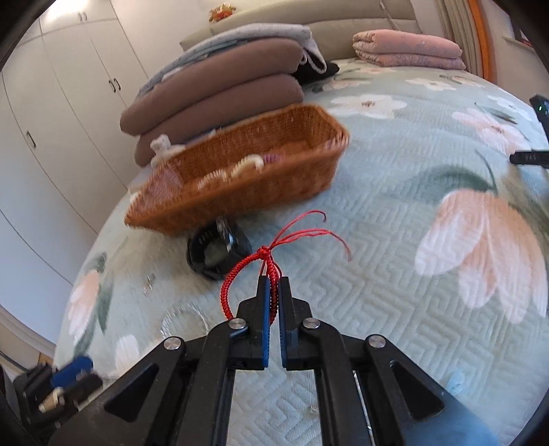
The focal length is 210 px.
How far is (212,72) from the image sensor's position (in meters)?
0.454

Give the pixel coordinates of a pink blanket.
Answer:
(408, 50)

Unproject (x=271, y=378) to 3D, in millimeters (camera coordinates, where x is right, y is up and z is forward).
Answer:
(-2, -108, 123)

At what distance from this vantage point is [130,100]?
120.0 cm

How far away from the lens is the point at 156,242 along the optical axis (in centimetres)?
28.4

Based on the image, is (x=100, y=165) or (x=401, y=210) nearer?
(x=401, y=210)

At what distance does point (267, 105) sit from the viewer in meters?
0.516

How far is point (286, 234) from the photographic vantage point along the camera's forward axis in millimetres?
209

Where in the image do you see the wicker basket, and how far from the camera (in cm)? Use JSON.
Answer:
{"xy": [240, 178], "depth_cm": 18.4}

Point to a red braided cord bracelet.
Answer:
(240, 271)

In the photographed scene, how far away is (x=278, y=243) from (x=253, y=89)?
495 mm

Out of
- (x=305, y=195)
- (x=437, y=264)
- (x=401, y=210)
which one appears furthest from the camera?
(x=305, y=195)

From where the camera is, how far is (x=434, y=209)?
0.164 metres

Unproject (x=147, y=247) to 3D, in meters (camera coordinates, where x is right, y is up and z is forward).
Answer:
(-0.198, -0.030, 0.287)

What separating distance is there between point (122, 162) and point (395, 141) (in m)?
1.599

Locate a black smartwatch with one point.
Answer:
(216, 252)

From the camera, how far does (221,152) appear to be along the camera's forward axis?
0.333 metres

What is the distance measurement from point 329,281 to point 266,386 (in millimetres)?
97

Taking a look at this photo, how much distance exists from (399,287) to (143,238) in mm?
361

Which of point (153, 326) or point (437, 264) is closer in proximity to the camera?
point (437, 264)

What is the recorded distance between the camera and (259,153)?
0.328 m
